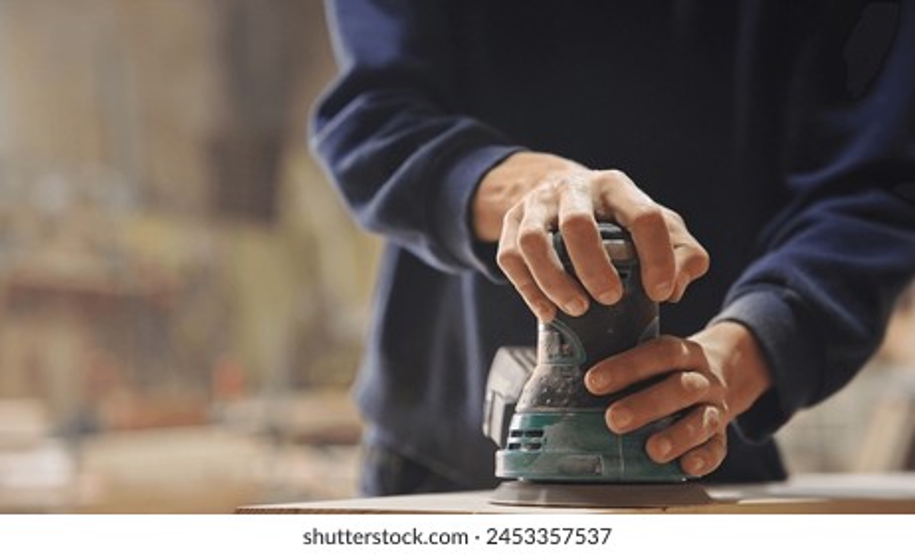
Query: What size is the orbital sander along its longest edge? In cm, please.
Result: 15.9 cm.
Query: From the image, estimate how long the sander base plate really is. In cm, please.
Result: 12.5 cm.
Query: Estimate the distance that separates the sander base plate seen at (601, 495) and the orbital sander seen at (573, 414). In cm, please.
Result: 4.8 cm.
